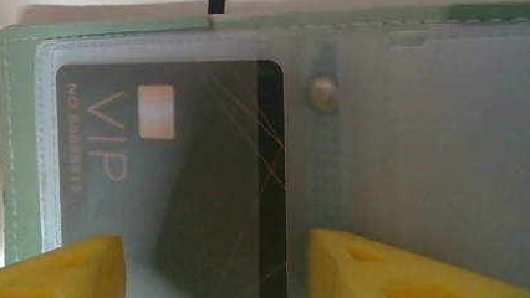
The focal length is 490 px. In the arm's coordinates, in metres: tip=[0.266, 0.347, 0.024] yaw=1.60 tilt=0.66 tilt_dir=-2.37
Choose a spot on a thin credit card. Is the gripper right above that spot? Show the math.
Thin credit card: at (172, 147)
Going straight down, the gripper lands at: (230, 247)
Error right in the picture ≈ -0.012 m
Error up in the picture ≈ 0.020 m
Picture right, in the arm's axes = (cos(yaw), sin(yaw)) = (cos(1.60), sin(1.60)) = (-0.029, 1.000)
Picture up, in the arm's axes = (-sin(yaw), cos(yaw)) = (-1.000, -0.029)
Move = error right × picture right + error up × picture up = -0.012 × (-0.029, 1.000) + 0.020 × (-1.000, -0.029) = (-0.020, -0.013) m
Goal = tip + move = (0.266, 0.347) + (-0.020, -0.013) = (0.246, 0.334) m
Length of the move = √((-0.020)² + (-0.013)²) = 0.024 m
Lined up (within 0.02 m)? 0.024 ≥ 0.02, so no
